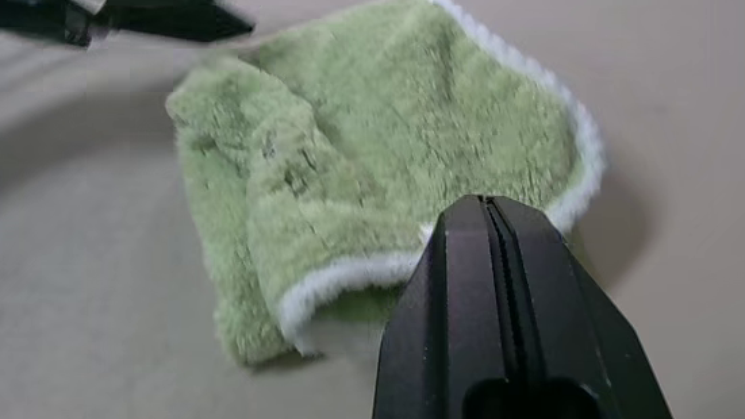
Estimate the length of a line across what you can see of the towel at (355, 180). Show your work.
True size: about 13.3 cm
Opposite edges: (199, 232), (582, 106)
Size in pixels = sqrt((582 - 199)^2 + (232 - 106)^2) = 403 px
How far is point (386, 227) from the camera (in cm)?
13.1
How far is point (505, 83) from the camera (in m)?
0.189
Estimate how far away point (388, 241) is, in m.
0.126
